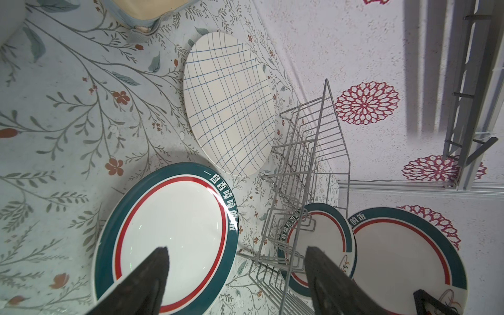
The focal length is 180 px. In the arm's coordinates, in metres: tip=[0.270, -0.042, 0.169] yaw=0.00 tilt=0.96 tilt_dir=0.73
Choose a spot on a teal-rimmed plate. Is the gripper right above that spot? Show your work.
Teal-rimmed plate: at (408, 256)
Where the gripper would land: (235, 258)
Error right in the image ≈ 0.373 m
Error up in the image ≈ -0.091 m
Image right, in the arm's axes = (cos(yaw), sin(yaw)) = (cos(0.00), sin(0.00)) = (1.000, 0.000)
Image up, in the arm's axes = (-sin(yaw), cos(yaw)) = (0.000, 1.000)
Move = error right · image right + error up · image up = 0.373 · (1.000, 0.000) + (-0.091) · (0.000, 1.000) = (0.373, -0.091) m
Goal = tip + move = (0.270, -0.042) + (0.373, -0.091) = (0.643, -0.133) m
Length of the move = √(0.373² + (-0.091)²) = 0.384 m
Lined up (within 0.02 m)? 0.384 ≥ 0.02, so no
